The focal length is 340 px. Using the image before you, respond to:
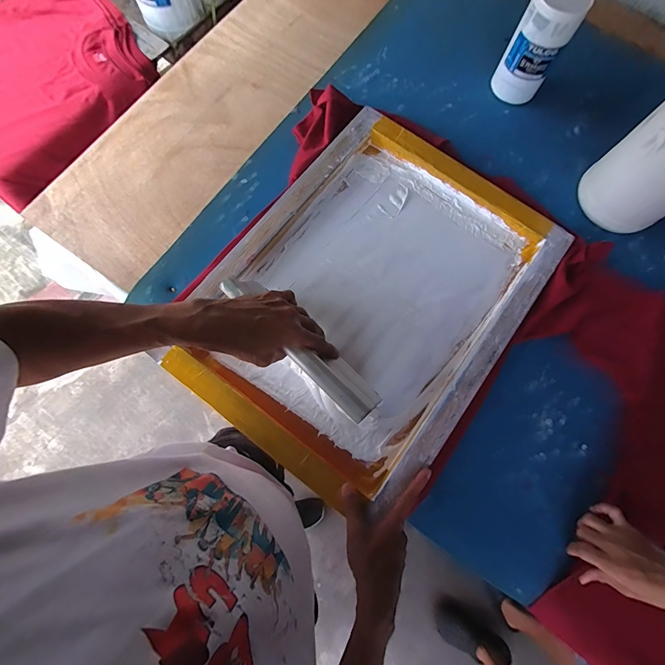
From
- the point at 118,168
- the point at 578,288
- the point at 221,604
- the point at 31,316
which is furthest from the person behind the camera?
the point at 118,168

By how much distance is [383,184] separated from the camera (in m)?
0.65

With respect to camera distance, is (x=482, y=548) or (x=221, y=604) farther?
(x=482, y=548)

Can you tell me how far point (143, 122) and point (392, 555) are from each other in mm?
894

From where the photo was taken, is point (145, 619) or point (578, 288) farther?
point (578, 288)

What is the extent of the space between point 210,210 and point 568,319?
67.4 cm

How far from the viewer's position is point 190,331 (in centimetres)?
36.1

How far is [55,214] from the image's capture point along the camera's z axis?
63.4cm

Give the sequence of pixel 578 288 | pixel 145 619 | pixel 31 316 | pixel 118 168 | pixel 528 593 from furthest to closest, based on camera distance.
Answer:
pixel 118 168, pixel 578 288, pixel 528 593, pixel 31 316, pixel 145 619

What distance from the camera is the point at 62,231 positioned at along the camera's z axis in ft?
2.04

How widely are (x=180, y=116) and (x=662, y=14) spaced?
49.84 inches

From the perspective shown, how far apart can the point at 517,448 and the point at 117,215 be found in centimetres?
82.6

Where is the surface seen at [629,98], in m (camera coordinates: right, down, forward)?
(0.670, -0.528, 0.749)

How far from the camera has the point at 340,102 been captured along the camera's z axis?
64.3 centimetres

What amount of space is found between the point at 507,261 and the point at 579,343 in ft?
0.62

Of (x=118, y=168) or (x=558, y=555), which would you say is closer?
(x=558, y=555)

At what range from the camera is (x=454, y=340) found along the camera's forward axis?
1.897 ft

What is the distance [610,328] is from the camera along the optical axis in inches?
22.96

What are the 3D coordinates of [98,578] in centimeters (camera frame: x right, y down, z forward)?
(-14.0, 14.6, 20.3)

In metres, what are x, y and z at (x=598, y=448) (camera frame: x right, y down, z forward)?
(0.436, 0.189, 0.548)

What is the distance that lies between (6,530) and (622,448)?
76.2 centimetres

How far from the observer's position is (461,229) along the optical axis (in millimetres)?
635

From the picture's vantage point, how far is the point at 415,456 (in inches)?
19.81
